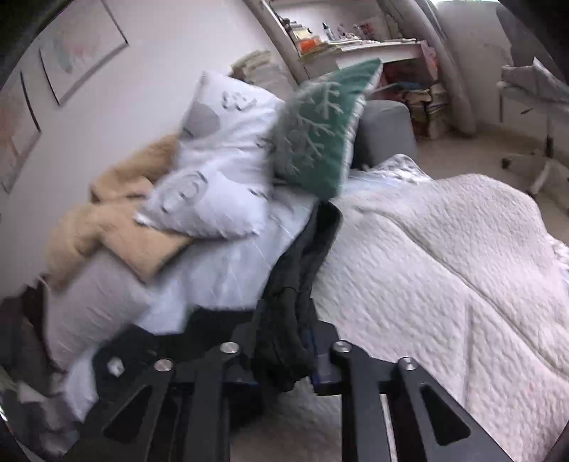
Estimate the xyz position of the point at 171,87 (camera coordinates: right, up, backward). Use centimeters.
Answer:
(-53.7, 75.3, -71.1)

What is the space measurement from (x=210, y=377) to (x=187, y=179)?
580mm

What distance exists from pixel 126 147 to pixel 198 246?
2.386ft

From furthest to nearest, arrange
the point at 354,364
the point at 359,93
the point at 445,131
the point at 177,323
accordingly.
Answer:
the point at 445,131
the point at 177,323
the point at 359,93
the point at 354,364

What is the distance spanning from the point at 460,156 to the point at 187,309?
1488 millimetres

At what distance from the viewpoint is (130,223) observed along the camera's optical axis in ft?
1.611

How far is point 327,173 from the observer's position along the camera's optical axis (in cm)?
44.2

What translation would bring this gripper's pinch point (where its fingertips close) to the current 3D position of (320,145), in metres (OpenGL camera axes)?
(0.073, 0.257, -0.298)

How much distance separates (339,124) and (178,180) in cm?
44.1

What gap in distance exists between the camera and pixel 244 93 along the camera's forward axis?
0.613 m

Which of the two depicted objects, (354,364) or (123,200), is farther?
(123,200)

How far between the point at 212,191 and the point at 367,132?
389mm

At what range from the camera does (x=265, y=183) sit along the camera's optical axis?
575 millimetres

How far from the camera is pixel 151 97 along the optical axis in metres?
0.696

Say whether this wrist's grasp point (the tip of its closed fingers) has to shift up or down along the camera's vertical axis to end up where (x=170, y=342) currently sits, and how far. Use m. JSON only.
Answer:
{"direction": "down", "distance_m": 0.162}

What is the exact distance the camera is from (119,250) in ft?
1.487

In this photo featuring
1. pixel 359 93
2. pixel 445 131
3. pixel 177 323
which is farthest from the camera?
pixel 445 131

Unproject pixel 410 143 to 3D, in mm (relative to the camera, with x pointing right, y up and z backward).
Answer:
(332, 282, -467)

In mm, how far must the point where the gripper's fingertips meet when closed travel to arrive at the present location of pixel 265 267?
287

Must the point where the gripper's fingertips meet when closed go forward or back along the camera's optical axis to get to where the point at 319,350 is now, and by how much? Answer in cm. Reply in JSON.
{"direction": "back", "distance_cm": 5.1}

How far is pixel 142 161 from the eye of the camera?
0.744 m

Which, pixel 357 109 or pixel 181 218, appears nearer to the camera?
pixel 357 109

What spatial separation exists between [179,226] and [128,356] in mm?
359

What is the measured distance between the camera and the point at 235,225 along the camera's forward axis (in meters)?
0.500

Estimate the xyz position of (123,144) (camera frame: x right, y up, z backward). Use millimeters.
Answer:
(-783, 503, -748)

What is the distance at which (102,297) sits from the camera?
1.470 feet

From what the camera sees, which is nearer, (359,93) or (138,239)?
(359,93)
